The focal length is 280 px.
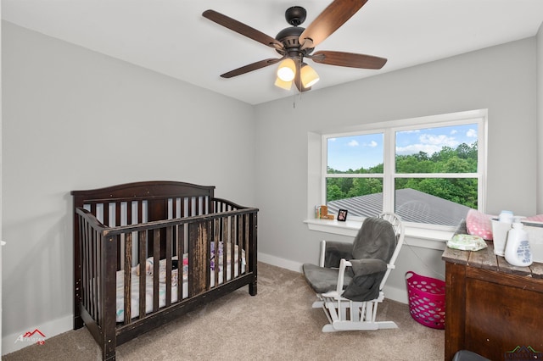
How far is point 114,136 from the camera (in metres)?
2.47

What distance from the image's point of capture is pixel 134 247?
8.53ft

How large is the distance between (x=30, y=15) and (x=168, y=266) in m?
1.97

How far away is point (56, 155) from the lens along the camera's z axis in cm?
215

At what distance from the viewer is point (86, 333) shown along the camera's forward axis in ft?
7.11

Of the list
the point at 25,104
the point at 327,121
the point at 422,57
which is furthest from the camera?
the point at 327,121

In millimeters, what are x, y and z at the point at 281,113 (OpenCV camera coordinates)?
(127, -870, 3605)

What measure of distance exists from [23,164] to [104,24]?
3.85 feet

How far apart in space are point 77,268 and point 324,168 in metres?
2.78

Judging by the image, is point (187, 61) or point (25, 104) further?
point (187, 61)

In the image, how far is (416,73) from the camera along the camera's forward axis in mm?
2600

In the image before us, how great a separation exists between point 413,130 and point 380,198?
82cm

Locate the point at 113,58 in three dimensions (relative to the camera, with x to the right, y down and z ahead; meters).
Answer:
(-1.40, -1.08, 2.45)

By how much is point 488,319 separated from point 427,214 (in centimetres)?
168

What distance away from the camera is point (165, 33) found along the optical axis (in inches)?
81.6

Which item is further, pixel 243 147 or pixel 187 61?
pixel 243 147

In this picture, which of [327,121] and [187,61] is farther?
[327,121]

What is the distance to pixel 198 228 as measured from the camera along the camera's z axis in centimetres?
226

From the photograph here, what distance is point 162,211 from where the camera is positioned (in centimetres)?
273

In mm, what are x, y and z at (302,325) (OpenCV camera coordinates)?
(252, 1184, 2246)

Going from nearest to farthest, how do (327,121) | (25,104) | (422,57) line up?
(25,104)
(422,57)
(327,121)

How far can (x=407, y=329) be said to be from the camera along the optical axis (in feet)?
7.25

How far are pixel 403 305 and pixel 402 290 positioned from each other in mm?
139
